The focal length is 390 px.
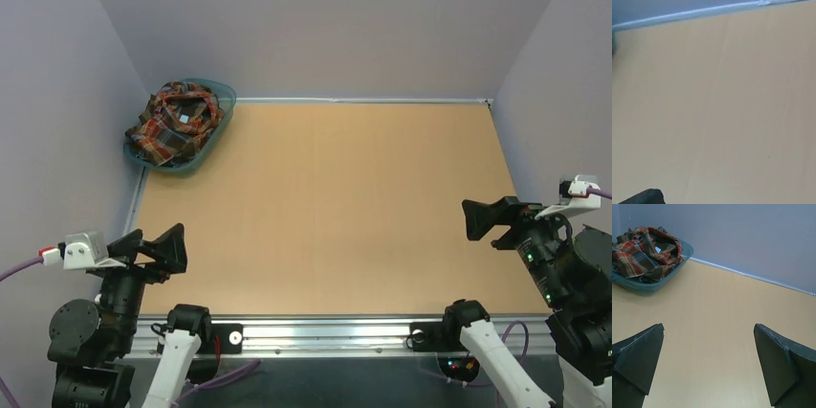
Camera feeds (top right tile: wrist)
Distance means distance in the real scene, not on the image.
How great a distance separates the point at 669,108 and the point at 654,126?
1.79 inches

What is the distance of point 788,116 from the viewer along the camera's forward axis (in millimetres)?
628

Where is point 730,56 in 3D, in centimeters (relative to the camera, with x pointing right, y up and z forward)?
(3.3, 8.7, 77.4)

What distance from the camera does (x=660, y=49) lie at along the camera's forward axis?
0.88 metres

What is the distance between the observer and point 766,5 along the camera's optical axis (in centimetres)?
83.2

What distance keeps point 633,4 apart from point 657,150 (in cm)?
41.0

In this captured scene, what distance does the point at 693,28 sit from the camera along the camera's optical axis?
0.88 metres

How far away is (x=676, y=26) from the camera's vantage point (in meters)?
0.91

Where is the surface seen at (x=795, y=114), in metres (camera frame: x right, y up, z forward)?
(0.134, -0.021, 0.621)

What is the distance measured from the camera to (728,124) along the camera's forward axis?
0.67 metres

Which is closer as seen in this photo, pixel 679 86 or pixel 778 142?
pixel 778 142

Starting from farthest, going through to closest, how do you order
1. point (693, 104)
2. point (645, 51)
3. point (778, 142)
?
point (645, 51) > point (693, 104) > point (778, 142)

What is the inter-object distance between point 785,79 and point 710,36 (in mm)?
226

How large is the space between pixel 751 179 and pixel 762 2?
1.384ft

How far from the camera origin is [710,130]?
2.233 feet

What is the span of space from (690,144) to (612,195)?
0.16 metres

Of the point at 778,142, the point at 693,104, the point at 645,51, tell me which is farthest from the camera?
the point at 645,51

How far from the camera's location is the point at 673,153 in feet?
2.25

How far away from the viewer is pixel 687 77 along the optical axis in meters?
0.79

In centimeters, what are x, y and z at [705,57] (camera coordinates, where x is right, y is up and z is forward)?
(-1.4, 8.7, 80.1)

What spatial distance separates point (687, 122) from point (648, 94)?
0.13m

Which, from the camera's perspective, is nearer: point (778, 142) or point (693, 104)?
point (778, 142)
